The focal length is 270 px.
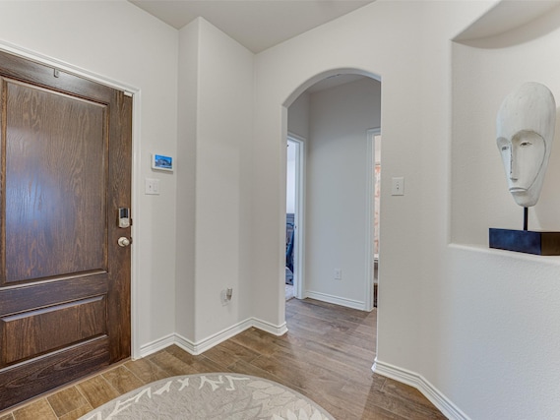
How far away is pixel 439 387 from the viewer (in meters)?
1.54

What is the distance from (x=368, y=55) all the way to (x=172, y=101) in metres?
1.50

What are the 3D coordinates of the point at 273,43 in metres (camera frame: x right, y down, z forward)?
(-0.07, -1.45, 2.37)

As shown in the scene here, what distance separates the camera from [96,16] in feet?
5.54

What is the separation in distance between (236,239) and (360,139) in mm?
1736

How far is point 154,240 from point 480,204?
2126 millimetres

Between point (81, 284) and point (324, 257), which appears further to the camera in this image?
point (324, 257)

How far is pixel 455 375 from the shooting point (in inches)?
57.2

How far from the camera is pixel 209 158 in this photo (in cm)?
209

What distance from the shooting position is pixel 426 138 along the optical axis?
166 cm

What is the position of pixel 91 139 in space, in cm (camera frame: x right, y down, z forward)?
(-121, -45, 167)

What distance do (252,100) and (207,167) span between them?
0.85m

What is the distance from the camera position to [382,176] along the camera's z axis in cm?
184

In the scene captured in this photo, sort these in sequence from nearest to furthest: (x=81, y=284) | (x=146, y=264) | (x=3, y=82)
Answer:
(x=3, y=82) < (x=81, y=284) < (x=146, y=264)

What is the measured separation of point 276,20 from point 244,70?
0.49 metres

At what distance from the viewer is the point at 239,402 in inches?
59.0

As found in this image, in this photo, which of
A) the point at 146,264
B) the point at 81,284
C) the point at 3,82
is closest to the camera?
the point at 3,82

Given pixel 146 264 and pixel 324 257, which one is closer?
pixel 146 264

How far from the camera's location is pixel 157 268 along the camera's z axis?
2032mm

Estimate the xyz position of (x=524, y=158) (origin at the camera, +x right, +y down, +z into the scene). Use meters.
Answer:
(1.05, -0.22, 1.22)

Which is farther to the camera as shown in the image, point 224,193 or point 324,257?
point 324,257

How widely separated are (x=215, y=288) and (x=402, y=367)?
4.62 ft

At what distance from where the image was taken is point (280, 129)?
2331 mm
